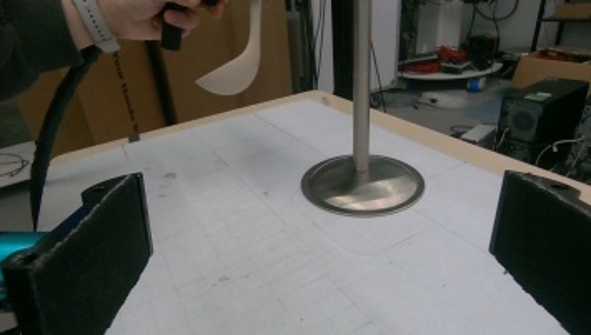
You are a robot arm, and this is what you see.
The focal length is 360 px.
[request] What depth would a depth sensor at the camera report for the point at (212, 275)? Give it in centimeters.
[reply] The camera is separated from the point at (212, 275) by 33 cm.
[request] Depth estimate for the point at (496, 65), please. Give it in centimeters.
[reply] The camera sees the point at (496, 65) at a depth of 292 cm.
[request] Who's closer to the camera, the point at (407, 50) or the point at (62, 2)?
[reply] Of the point at (407, 50) and the point at (62, 2), the lower depth value goes to the point at (62, 2).
[request] Determine the additional camera distance of the point at (152, 64) over the point at (363, 65). Give it in centimeters.
[reply] How much farther the point at (152, 64) is than the point at (363, 65) from the camera: 138 cm.
[request] camera to the point at (9, 204) distance pls
Give it in centimeters.
[reply] The range from the camera to the point at (9, 204) is 185 cm.
